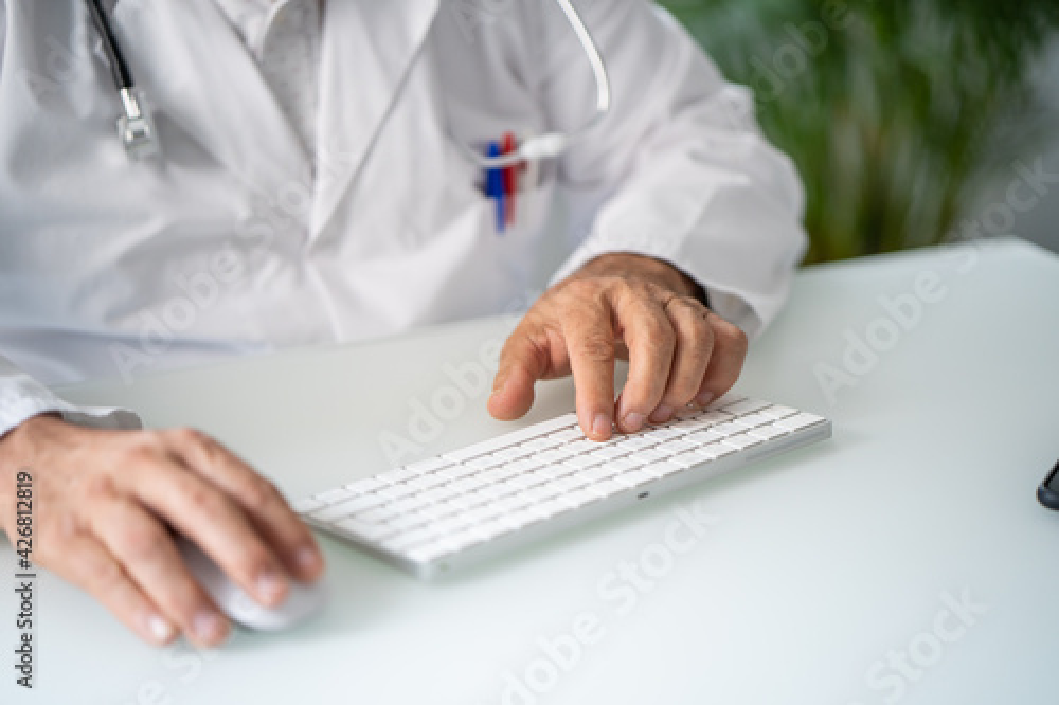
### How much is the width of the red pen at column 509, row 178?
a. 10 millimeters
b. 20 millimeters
a. 10 millimeters

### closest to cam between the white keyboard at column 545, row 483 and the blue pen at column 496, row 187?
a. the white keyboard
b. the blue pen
a. the white keyboard

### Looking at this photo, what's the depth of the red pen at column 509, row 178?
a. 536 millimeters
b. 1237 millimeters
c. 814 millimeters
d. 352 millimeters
b. 1237 millimeters

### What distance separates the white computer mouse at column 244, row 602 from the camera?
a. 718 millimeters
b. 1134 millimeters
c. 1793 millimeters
a. 718 millimeters

